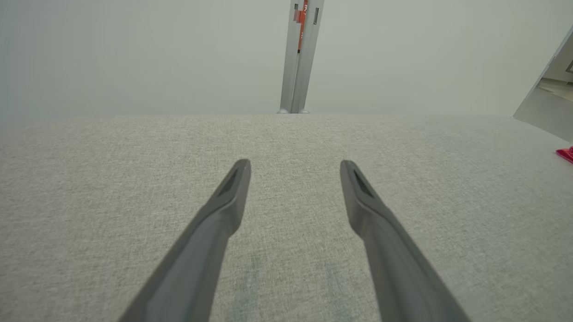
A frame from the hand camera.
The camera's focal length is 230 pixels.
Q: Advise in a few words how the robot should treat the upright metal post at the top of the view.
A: Avoid bumping into it
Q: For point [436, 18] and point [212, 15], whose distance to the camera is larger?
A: Point [436, 18], by depth.
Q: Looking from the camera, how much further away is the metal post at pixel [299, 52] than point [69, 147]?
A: Looks like 355 mm.
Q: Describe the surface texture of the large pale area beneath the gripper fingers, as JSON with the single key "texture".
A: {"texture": "fine, speckled and grainy"}
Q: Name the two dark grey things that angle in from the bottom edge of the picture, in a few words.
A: The gripper's fingers
